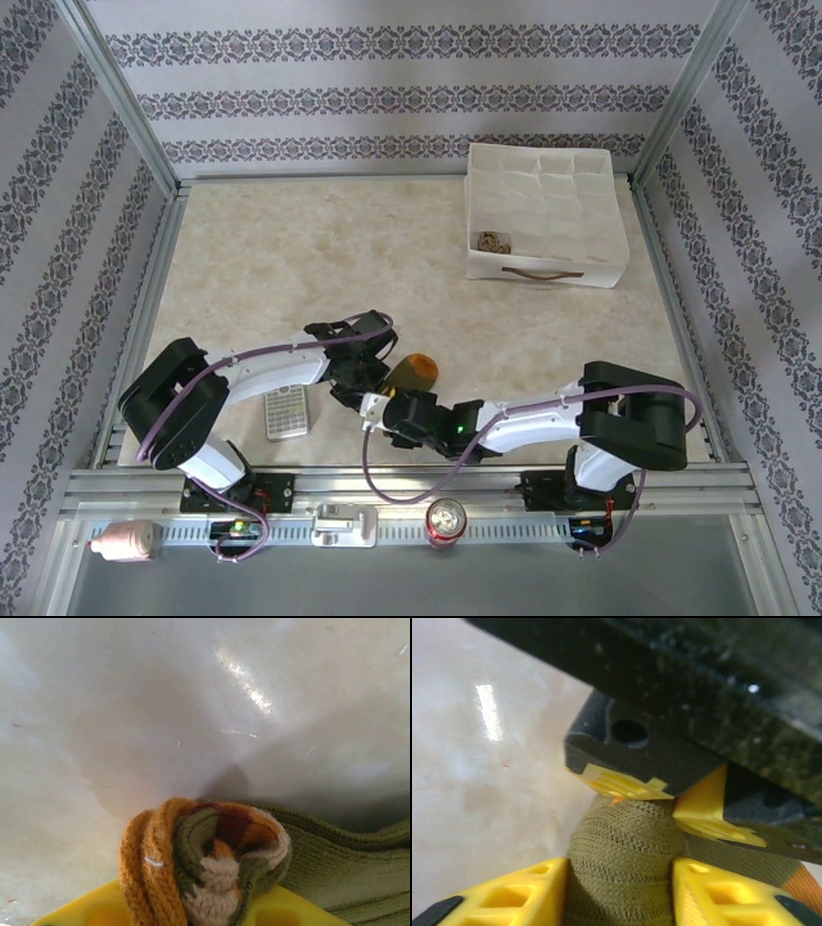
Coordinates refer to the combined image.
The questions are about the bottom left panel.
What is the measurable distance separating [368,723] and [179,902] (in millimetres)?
66

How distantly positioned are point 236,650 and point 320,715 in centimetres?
2.9

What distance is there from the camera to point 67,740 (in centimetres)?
7.3

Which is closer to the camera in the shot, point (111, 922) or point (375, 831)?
point (111, 922)

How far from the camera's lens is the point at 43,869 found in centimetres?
9.6

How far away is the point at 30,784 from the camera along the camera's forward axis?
7.7 cm

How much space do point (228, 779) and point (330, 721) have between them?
0.030 meters

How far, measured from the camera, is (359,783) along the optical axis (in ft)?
0.339

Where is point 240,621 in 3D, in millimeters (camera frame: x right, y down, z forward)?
(7, -29, 66)

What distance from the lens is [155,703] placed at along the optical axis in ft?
0.236

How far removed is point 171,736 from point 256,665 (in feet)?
0.081

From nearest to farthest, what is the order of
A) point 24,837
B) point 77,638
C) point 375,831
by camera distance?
1. point 77,638
2. point 24,837
3. point 375,831

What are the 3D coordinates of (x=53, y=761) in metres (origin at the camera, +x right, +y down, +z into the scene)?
(-0.035, -0.002, 0.075)

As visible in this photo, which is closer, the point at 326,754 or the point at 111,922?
the point at 111,922

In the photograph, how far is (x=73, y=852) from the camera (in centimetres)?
9.4

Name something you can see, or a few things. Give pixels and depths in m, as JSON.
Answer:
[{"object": "olive green sock", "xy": [339, 859], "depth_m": 0.106}]

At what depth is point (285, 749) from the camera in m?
0.088

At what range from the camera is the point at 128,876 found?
0.224 feet
